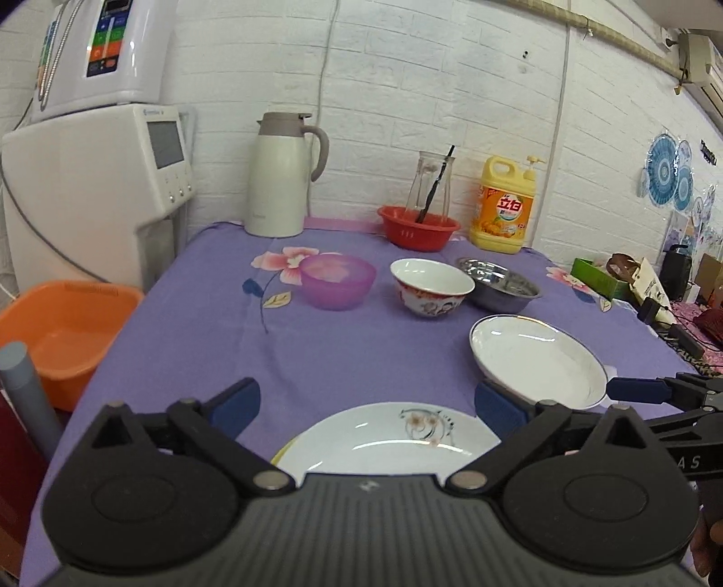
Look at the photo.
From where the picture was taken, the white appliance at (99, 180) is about 43 cm away.
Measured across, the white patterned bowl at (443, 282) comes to 9 cm.
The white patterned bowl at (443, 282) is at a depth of 48 cm.
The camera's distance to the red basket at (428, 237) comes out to 68 cm.
